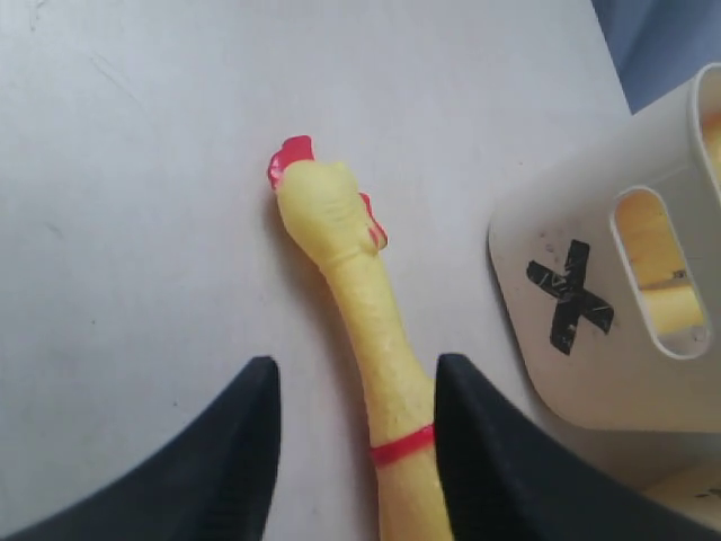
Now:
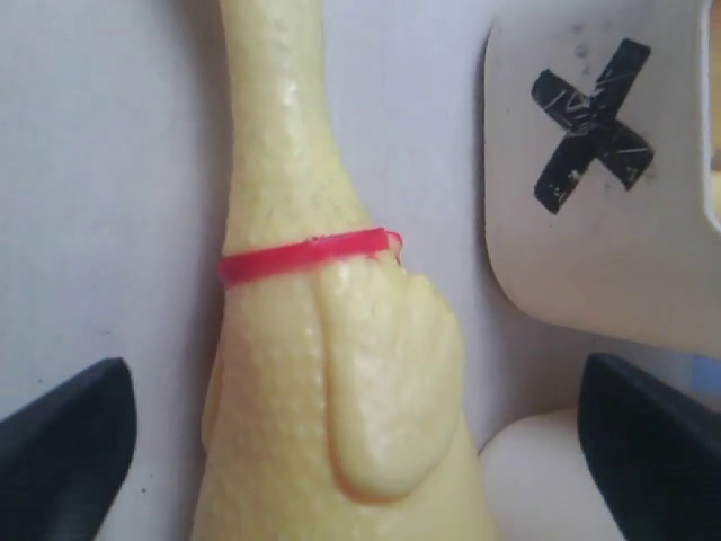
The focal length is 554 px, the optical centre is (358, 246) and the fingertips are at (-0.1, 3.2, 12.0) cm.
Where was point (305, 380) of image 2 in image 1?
[442, 514]
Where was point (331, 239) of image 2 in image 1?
[433, 425]
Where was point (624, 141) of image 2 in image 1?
[594, 303]
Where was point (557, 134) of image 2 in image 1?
[552, 301]
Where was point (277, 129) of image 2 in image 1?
[386, 366]
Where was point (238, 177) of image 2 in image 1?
[369, 398]
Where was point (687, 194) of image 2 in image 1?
[641, 333]
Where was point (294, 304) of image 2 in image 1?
[424, 469]
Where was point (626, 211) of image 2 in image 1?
[611, 348]
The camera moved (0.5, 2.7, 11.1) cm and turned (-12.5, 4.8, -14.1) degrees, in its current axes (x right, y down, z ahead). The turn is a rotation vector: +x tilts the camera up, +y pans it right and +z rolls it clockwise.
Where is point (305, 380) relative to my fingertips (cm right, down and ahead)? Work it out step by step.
Match in image 1: (442, 514)
Lens distortion: small
With the camera's turn undone = (442, 514) rotated by (12.5, -4.8, 14.1) degrees = (343, 383)
Parallax in x = 343 - 305 = 38 px
Pixels from centre = 343 - 358 = -15 px
Depth = (focal length * move right - pixels from centre * move ahead) / parallax = (554 * 0.5 - (-15) * 11.1) / 38 = (277 - (-166.5)) / 38 = 443.5 / 38 = 11.7 cm
Right of the camera = (x - centre x) * depth / focal length = (305 - 358) * 11.7 / 554 = -1.1 cm
Down from the camera = (y - centre y) * depth / focal length = (380 - 246) * 11.7 / 554 = 2.8 cm
Offset = (right, down, depth) - fingertips = (-1.1, 2.8, 11.7) - (-0.1, 3.2, 12.0) = (-1.0, -0.4, -0.3) cm
Is that point where the fingertips would close? yes
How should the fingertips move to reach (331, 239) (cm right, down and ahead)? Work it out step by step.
Match in image 1: (433, 425)
Lens distortion: small
With the camera's turn undone = (433, 425) rotated by (12.5, -4.8, 14.1) degrees = (355, 305)
Parallax in y = 305 - 239 = 66 px
Pixels from centre = 305 - 246 = 59 px
Depth = (focal length * move down - pixels from centre * move ahead) / parallax = (554 * 2.7 - 59 * 11.1) / 66 = (1495.8 - 654.9) / 66 = 840.9 / 66 = 12.7 cm
Right of the camera = (x - centre x) * depth / focal length = (331 - 358) * 12.7 / 554 = -0.6 cm
Down from the camera = (y - centre y) * depth / focal length = (239 - 246) * 12.7 / 554 = -0.2 cm
Offset = (right, down, depth) - fingertips = (-0.6, -0.2, 12.7) - (-0.1, 3.2, 12.0) = (-0.5, -3.4, 0.7) cm
Is that point where the fingertips would close? no
